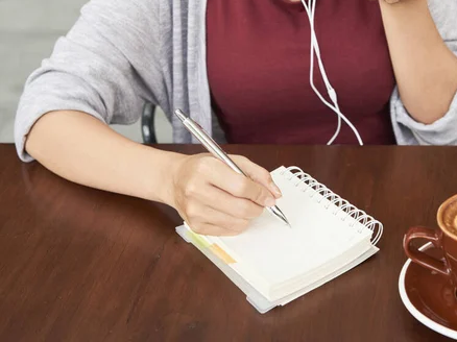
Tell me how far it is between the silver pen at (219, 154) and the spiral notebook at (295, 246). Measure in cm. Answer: Around 10.3 cm, point to point.
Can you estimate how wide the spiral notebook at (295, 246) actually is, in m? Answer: Probably around 0.134 m.
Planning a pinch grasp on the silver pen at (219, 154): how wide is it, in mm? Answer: I'd estimate 8 mm.
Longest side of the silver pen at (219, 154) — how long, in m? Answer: Somewhere around 0.139 m.
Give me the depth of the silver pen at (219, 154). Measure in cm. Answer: That's 112.5 cm.
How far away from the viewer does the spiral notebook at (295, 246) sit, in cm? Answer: I'd estimate 110.1 cm.
